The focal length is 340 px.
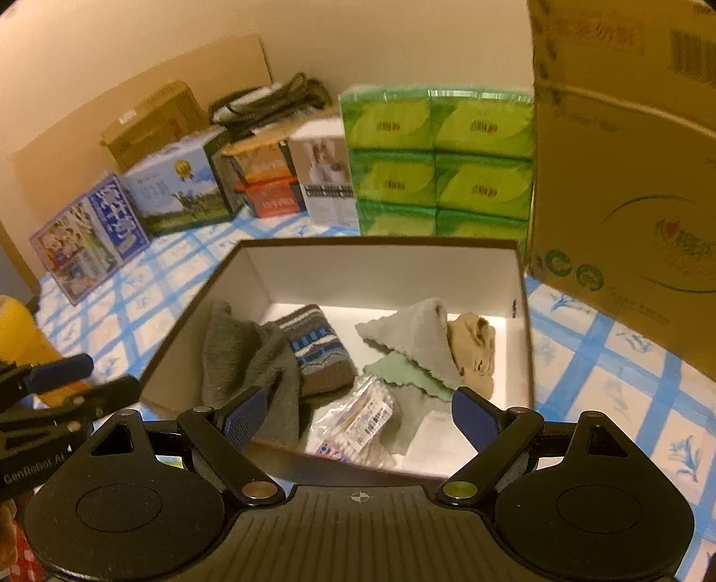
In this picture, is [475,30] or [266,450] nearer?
[266,450]

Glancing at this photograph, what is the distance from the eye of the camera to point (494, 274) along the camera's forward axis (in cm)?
35.2

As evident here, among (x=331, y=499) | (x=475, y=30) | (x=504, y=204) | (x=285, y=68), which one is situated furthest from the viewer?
(x=285, y=68)

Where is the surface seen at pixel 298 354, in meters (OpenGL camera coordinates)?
(-0.071, -0.075, -0.398)

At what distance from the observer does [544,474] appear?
60mm

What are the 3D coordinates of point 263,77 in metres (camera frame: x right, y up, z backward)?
(-0.487, 1.115, -1.479)

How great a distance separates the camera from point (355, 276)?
41.7 centimetres

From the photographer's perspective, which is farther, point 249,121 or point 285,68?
point 285,68

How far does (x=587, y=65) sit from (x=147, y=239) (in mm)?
952

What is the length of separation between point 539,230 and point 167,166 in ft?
2.489

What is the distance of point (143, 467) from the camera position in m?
0.059

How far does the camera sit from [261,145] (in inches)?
23.95

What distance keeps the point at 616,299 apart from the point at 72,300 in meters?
1.096

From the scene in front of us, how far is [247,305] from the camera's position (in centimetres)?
45.0

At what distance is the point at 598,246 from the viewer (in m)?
0.328

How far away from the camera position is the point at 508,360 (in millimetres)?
336

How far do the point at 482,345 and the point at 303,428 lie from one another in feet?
0.693

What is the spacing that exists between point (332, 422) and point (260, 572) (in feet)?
1.025

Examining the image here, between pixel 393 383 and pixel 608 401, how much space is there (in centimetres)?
24.1

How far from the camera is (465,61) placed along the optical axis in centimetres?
80.3

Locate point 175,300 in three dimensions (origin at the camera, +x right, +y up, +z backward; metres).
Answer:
(-0.338, -0.014, -0.569)

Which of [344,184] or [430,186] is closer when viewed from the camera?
[430,186]

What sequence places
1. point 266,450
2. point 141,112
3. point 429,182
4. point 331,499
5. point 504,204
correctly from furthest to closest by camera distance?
point 141,112 > point 429,182 > point 504,204 > point 266,450 > point 331,499
